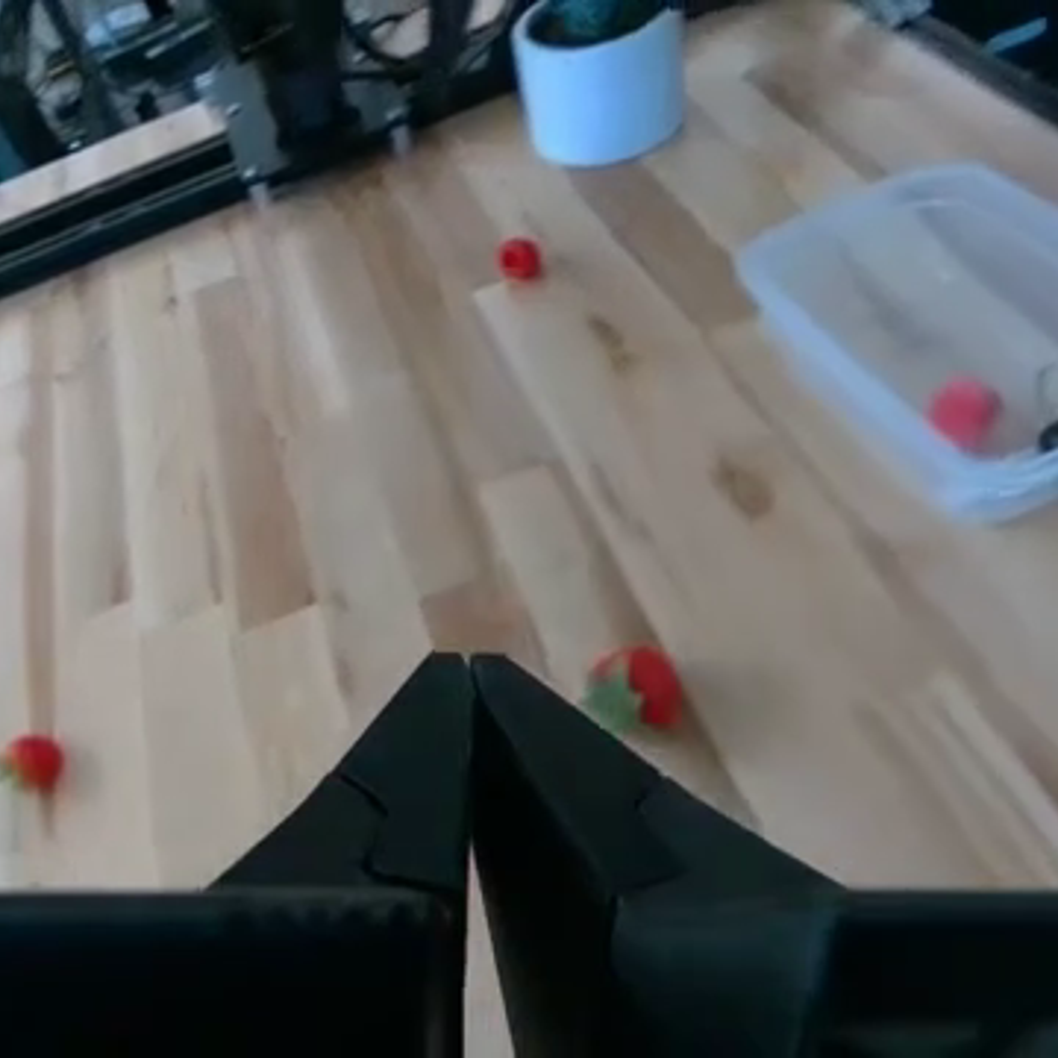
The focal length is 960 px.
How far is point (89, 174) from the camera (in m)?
0.77
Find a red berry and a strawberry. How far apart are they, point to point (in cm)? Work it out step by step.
Red berry: pixel (521, 263), depth ≈ 54.4 cm
Strawberry: pixel (633, 695), depth ≈ 35.3 cm
Difference in the image plane ≈ 21.6 cm
Depth difference = 54.4 - 35.3 = 19.1 cm
Distance = √(difference in the image plane² + depth difference²) = √(21.6² + 19.1²) = 28.8 cm
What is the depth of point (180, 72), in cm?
232.9
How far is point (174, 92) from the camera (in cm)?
234.5
